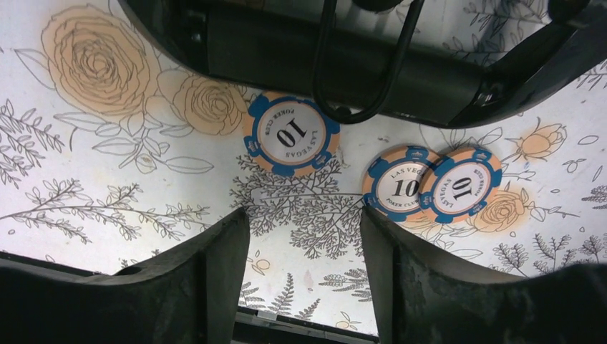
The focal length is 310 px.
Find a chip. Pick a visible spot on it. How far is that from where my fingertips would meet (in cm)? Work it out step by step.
Where the fingertips would meet: at (304, 213), depth ≈ 14.9 cm
Chip: at (291, 135), depth ≈ 13.1 cm
Ahead = object depth − fingertip depth = 13.1 − 14.9 = -1.8 cm
Right of the fingertips ≈ -0.5 cm
Down from the fingertips ≈ -3.5 cm
Total distance = √(ahead² + right² + down²) = √((-1.8)² + (-0.5)² + (-3.5)²) = 4.0 cm
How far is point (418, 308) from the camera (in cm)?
7.3
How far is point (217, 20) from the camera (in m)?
0.088
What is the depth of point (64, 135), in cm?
12.7
